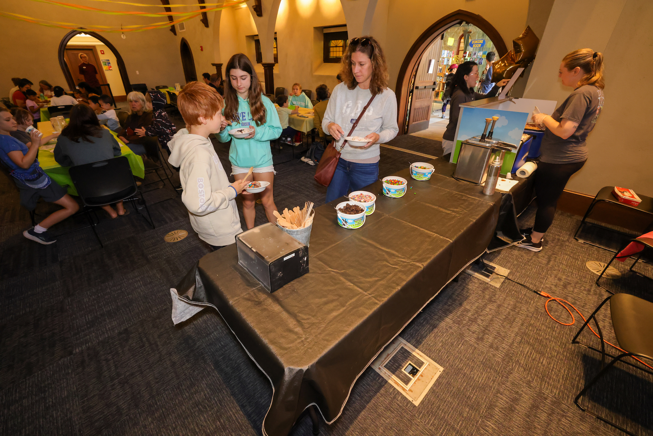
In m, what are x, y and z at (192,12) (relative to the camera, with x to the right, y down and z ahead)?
(-3.14, -4.83, 6.29)

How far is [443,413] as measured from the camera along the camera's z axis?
139 cm

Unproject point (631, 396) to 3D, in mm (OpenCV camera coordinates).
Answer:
(1688, 983, 1480)

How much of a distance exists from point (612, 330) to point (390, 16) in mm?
6120

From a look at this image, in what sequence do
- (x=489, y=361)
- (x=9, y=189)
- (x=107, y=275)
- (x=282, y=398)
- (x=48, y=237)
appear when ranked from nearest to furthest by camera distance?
(x=282, y=398)
(x=489, y=361)
(x=107, y=275)
(x=48, y=237)
(x=9, y=189)

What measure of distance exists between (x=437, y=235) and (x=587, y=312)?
151 centimetres

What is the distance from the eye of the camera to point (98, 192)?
2.52m

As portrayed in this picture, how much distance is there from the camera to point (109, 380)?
157cm

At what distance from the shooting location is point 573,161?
6.79 feet

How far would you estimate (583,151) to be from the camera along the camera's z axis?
2049 millimetres

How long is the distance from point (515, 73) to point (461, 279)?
2442mm

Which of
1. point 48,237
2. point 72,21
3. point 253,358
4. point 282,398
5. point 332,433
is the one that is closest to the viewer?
point 282,398

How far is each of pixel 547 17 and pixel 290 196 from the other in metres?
4.23

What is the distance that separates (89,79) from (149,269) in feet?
37.2

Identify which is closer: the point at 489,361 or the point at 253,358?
the point at 253,358

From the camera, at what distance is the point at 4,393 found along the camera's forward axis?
1507 mm

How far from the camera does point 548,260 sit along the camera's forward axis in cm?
244

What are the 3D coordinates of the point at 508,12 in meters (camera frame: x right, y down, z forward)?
(2.83, -3.19, 4.16)

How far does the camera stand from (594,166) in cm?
293

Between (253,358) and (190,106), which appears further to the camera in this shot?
(190,106)

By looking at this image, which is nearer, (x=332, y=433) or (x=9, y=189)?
(x=332, y=433)

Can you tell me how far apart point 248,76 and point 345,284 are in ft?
5.02

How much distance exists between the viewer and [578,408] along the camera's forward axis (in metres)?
1.41
